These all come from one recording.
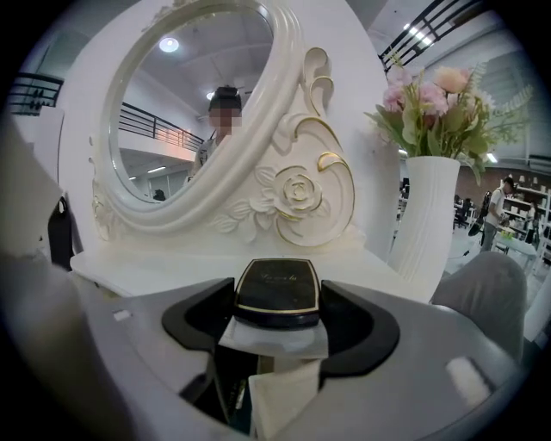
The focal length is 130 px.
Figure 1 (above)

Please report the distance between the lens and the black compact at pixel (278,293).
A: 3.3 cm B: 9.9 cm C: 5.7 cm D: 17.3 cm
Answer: B
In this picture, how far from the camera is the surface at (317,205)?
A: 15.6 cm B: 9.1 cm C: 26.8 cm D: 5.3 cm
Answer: A
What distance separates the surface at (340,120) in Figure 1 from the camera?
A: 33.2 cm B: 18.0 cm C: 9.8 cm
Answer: B
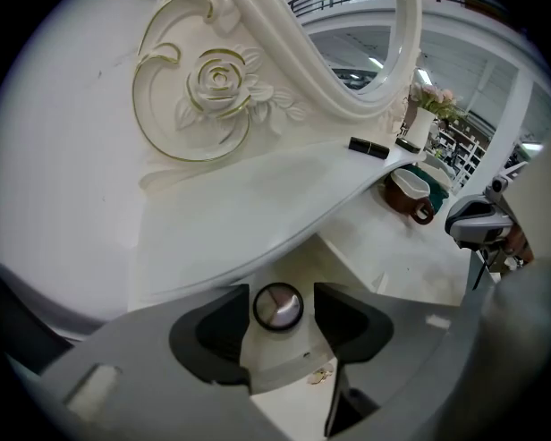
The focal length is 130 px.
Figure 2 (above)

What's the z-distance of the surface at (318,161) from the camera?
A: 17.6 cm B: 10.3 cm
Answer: A
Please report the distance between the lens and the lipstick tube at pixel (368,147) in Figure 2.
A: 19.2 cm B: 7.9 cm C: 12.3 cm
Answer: A
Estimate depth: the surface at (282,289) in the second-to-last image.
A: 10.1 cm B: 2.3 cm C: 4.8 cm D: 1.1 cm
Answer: A
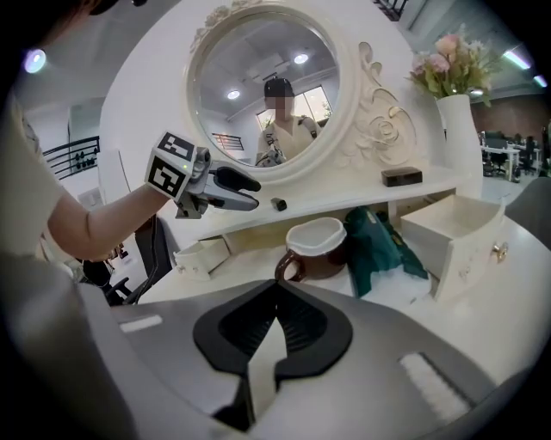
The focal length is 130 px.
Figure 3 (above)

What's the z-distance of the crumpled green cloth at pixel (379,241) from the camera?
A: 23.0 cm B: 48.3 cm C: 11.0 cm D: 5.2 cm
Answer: C
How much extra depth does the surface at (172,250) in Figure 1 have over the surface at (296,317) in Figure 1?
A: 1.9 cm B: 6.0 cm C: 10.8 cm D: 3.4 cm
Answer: C
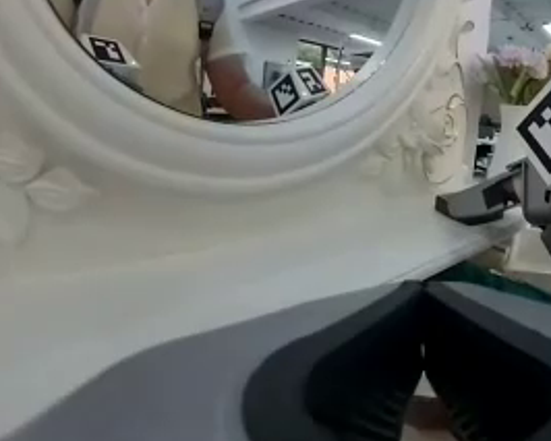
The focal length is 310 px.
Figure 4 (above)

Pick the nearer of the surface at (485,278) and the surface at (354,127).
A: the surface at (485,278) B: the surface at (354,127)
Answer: A
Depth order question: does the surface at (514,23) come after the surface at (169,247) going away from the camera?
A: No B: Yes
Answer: B
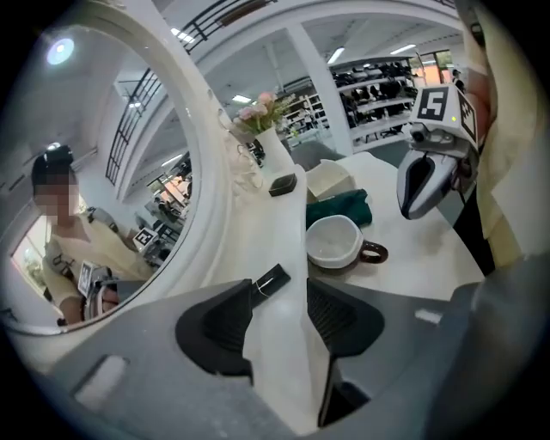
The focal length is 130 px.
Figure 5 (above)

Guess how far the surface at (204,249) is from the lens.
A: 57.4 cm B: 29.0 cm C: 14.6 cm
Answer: C
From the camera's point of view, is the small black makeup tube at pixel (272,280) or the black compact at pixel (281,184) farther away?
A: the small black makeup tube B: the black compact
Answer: B
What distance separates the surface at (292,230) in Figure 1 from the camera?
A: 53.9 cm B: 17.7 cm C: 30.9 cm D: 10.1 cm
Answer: B
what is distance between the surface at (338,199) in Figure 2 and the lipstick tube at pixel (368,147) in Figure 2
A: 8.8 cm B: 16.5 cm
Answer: B
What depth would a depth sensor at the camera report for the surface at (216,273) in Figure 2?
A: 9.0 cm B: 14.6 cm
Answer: A
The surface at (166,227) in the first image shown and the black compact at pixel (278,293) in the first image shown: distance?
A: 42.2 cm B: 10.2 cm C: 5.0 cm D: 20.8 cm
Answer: D
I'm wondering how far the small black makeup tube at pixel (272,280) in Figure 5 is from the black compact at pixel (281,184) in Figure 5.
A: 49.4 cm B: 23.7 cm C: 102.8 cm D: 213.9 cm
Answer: B
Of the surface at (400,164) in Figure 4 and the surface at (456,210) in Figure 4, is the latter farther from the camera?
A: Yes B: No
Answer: B
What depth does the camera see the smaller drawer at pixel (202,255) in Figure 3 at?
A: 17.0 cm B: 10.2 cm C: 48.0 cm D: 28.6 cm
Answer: D
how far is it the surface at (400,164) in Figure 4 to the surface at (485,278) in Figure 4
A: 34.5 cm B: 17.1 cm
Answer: B
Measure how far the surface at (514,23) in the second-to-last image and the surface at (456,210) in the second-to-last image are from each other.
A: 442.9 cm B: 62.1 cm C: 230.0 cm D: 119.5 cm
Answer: A
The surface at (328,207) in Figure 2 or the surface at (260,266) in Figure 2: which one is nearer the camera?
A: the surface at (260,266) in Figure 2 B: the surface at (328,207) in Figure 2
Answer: A
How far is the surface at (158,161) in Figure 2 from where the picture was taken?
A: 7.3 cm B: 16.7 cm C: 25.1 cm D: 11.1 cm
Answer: D
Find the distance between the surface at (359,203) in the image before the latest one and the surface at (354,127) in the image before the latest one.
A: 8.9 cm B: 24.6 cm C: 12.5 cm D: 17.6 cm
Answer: A
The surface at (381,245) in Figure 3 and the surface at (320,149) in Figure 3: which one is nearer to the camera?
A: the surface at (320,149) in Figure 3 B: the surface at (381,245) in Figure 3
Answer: B
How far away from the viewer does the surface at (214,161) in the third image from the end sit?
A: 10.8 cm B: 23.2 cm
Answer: B
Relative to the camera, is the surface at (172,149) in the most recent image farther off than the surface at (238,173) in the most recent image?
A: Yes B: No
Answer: A
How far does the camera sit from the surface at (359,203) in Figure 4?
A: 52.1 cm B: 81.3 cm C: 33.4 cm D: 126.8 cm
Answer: C
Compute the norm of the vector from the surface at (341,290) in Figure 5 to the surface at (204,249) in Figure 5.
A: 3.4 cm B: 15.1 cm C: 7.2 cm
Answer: B
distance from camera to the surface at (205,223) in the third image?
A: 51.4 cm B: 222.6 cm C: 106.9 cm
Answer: A
